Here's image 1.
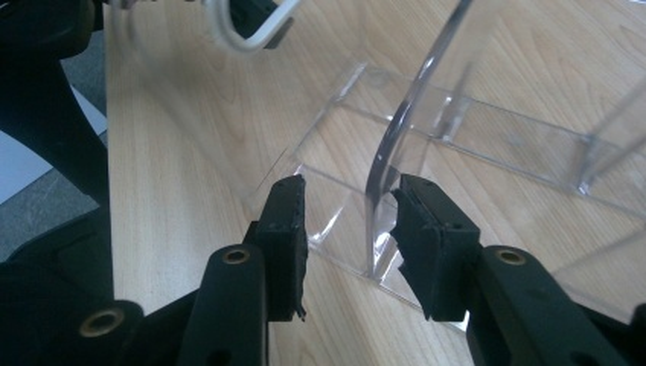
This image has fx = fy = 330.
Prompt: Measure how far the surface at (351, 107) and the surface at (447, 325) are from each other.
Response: Approx. 0.152 m.

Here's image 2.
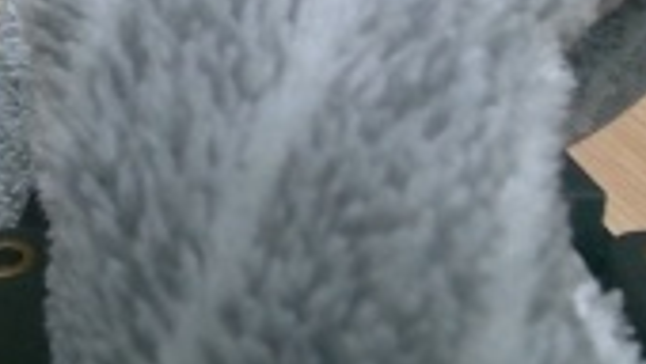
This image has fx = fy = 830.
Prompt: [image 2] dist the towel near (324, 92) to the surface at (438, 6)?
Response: Approx. 0.011 m.

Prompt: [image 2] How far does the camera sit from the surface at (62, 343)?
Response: Approx. 0.067 m.

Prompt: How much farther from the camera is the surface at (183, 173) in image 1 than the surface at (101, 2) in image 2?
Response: 0.166 m.

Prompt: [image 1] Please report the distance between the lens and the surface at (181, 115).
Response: Approx. 0.257 m.

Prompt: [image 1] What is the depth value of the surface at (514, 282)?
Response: Approx. 0.062 m.

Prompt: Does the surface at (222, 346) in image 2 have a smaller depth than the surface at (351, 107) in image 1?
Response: Yes.

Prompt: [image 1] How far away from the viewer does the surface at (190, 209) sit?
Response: Approx. 0.218 m.

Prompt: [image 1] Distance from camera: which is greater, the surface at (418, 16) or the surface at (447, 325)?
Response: The surface at (418, 16).

